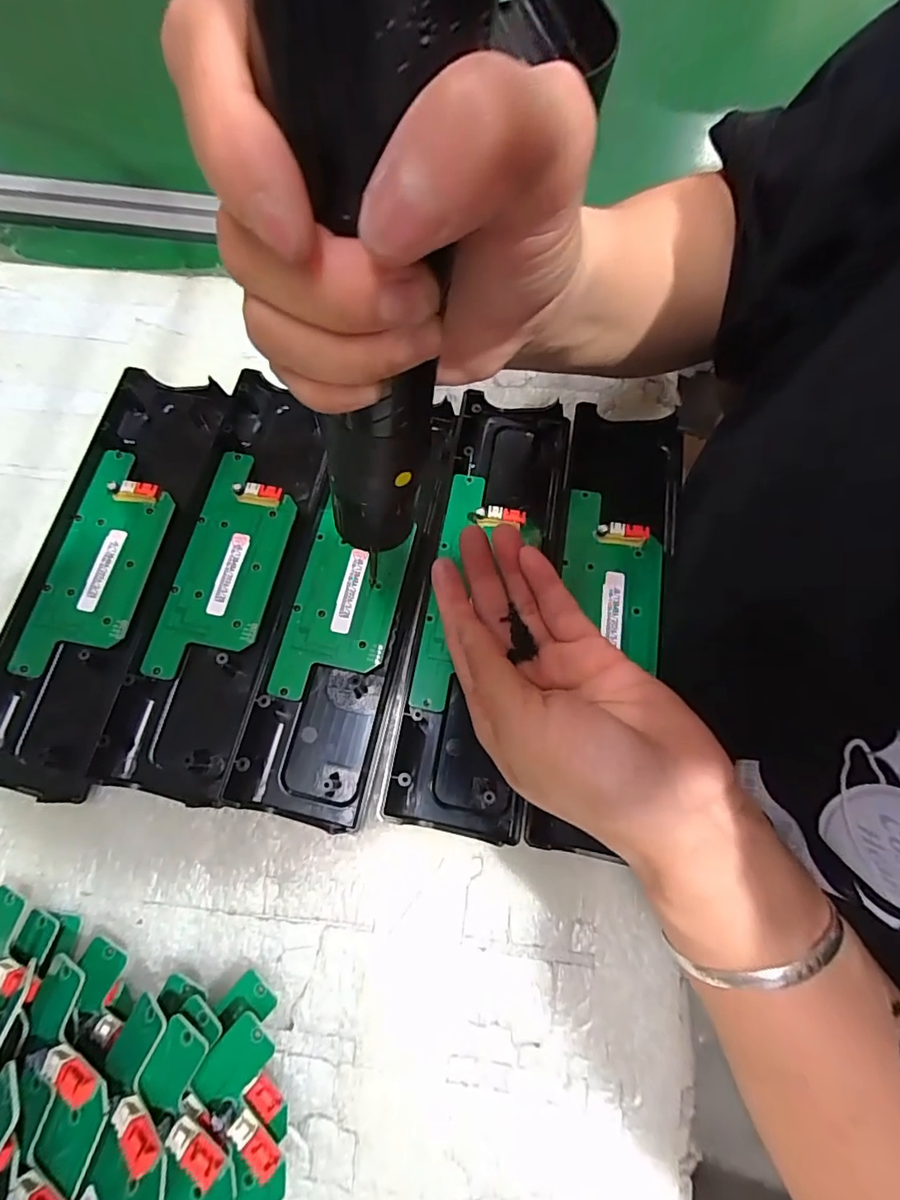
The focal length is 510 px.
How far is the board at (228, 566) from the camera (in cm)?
28.7
